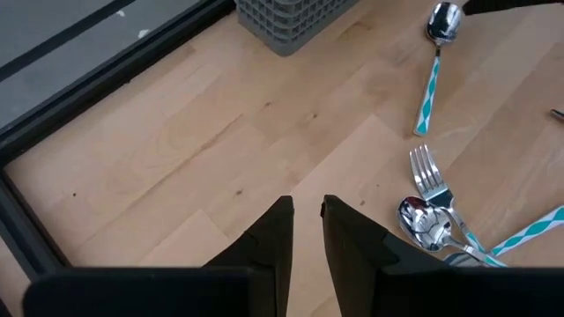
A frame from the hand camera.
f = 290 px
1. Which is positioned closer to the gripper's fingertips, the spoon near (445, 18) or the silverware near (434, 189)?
the silverware
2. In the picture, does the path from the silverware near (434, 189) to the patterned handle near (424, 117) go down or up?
up
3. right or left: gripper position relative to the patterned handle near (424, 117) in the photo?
left
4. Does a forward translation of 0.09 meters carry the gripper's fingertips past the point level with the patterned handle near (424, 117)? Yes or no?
no
